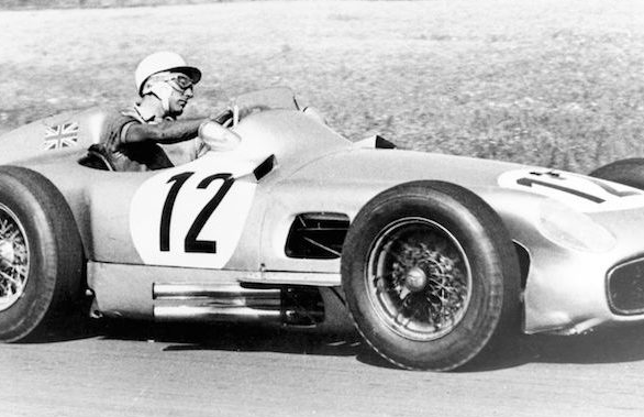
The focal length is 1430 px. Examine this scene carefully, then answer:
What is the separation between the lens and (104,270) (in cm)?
679

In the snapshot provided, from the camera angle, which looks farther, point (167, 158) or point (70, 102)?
point (70, 102)

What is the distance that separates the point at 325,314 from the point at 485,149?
7.42m

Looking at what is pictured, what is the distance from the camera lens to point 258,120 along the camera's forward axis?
276 inches

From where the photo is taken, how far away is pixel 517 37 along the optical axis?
785 inches

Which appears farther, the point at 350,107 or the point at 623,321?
the point at 350,107

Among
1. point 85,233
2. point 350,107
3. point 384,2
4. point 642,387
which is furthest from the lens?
point 384,2

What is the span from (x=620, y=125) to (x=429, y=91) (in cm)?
273

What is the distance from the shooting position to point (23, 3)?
28.3 meters

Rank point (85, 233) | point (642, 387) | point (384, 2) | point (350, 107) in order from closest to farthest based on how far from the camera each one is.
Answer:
point (642, 387) → point (85, 233) → point (350, 107) → point (384, 2)

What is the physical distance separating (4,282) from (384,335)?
2.05m

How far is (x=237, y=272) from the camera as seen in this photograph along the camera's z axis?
6476 millimetres

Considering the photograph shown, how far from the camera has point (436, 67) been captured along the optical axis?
58.6 ft

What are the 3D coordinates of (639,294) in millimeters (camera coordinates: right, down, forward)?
(1324, 358, 5959)

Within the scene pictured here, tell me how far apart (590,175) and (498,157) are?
601cm

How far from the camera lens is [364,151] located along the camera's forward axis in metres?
6.92

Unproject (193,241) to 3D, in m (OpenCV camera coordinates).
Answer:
(-0.59, 0.15, 6.58)

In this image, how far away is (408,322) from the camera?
6005mm

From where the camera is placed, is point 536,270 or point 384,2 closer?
point 536,270

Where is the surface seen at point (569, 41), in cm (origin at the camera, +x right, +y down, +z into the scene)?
(334, -225, 1920)

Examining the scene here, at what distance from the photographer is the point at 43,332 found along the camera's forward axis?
6808 mm

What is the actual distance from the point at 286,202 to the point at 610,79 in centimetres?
1062

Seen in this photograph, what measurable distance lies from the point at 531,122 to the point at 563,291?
8.78 m
